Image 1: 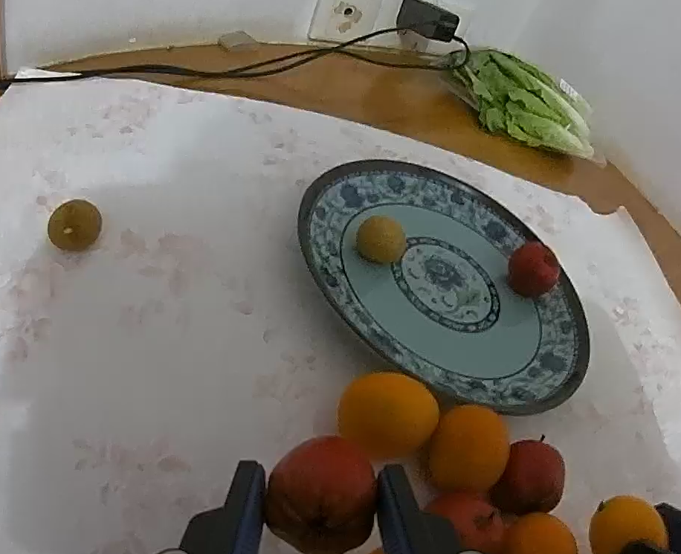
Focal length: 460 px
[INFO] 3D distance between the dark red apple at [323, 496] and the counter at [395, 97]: 16.8 in
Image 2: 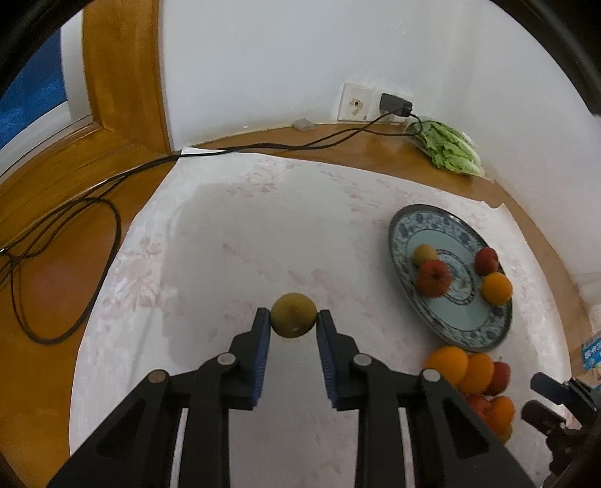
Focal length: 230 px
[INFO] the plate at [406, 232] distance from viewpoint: 8.4 in
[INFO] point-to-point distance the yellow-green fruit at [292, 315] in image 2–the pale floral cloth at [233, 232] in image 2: 4.4 in
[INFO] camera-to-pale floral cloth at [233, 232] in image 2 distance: 7.7 in
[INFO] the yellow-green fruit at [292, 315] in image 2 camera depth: 4.3 in
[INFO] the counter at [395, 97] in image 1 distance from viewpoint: 17.5 in
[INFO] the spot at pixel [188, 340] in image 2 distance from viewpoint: 5.3 in
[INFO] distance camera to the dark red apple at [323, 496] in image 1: 3.8 in
